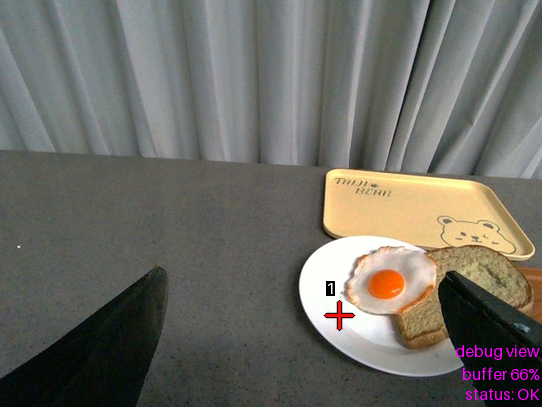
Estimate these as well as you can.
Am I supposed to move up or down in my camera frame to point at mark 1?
In the wrist camera image, pointing straight at mark 1 requires the gripper to move down.
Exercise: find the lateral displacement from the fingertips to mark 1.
The left/right gap between the gripper fingers and mark 1 measures 6.9 cm to the right.
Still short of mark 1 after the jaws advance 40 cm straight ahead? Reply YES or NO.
NO
